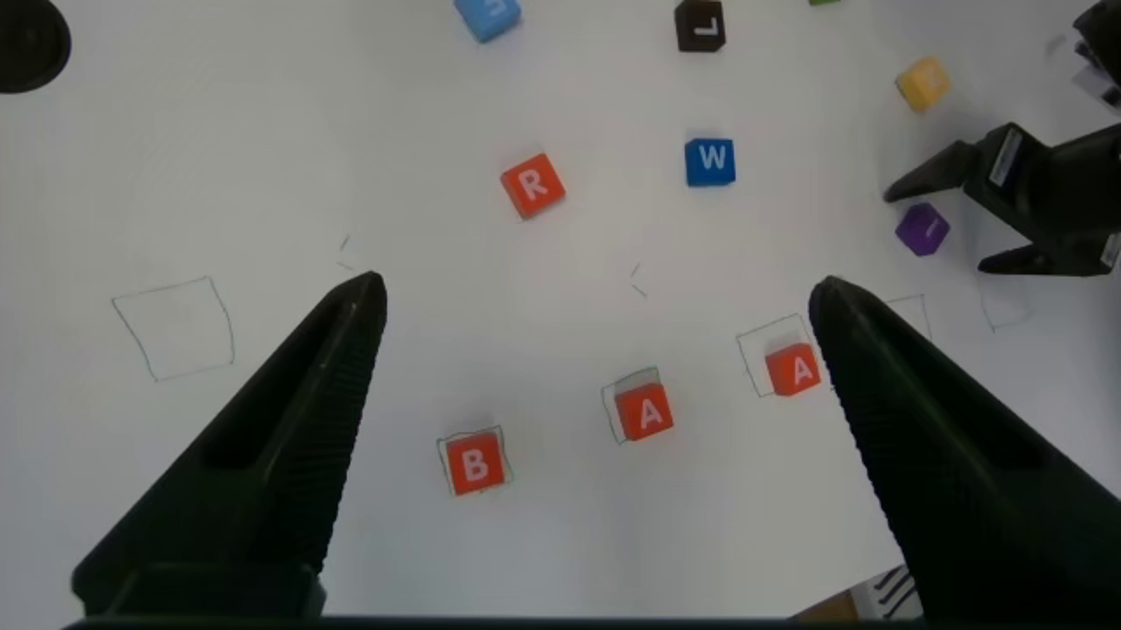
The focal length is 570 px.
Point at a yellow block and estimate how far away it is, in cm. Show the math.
Pixel: (923, 83)
Edge pixels: (904, 97), (945, 70)
Apparent span = √((945 - 904)² + (97 - 70)²) = 49 px
True span ≈ 3.7 cm
Distance from the camera = focal length × true span / apparent span = 570 × 3.7 / 49 = 43.0 cm
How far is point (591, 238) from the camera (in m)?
0.373
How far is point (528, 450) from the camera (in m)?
0.356
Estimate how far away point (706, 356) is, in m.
0.393
